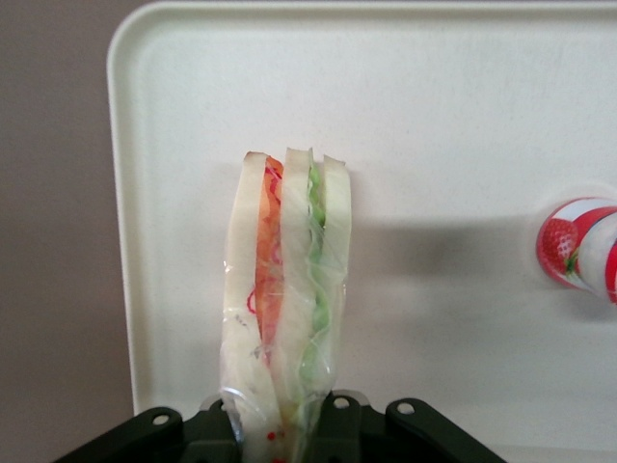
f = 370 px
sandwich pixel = <287, 300>
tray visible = yes
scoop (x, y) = scoop not visible
